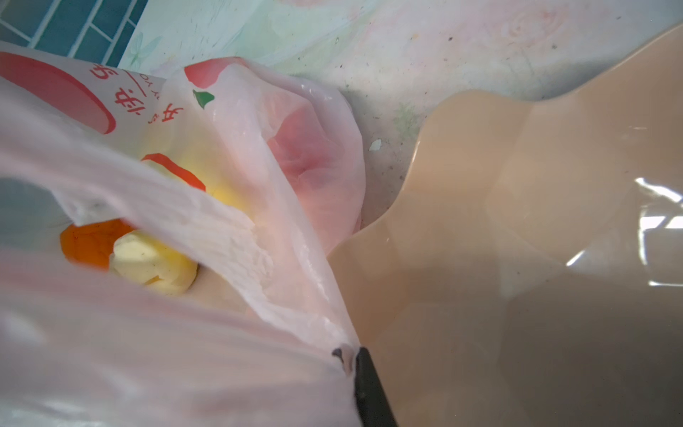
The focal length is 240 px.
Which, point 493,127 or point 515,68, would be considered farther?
point 515,68

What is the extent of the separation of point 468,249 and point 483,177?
41 mm

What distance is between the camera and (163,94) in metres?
0.185

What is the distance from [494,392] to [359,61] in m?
0.271

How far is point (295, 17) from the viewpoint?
30.0 centimetres

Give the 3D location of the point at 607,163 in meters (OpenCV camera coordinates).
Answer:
(0.130, -0.028, 0.119)

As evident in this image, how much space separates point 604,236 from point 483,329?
7.8cm

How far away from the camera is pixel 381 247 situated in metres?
0.132

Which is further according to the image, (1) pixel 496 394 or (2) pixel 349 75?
(2) pixel 349 75

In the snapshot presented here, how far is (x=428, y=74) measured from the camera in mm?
208

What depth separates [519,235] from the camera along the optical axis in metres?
0.140

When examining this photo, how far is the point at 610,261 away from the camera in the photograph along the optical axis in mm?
125

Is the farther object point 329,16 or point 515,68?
point 329,16

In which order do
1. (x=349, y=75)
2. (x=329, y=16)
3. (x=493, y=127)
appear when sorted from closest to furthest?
(x=493, y=127) < (x=349, y=75) < (x=329, y=16)

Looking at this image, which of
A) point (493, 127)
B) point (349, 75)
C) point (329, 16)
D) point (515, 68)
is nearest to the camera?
point (493, 127)

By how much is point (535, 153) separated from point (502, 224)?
3.9cm

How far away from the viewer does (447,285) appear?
0.482 feet

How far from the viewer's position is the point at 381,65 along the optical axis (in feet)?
0.752

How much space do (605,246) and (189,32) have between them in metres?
0.573

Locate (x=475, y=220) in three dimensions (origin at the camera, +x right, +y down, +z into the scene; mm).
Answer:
(76, -1, 142)

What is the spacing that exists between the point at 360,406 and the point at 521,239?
0.418ft

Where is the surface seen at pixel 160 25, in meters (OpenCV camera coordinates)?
(-0.352, -0.348, 0.453)

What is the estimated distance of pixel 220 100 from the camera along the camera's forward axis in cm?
15.6
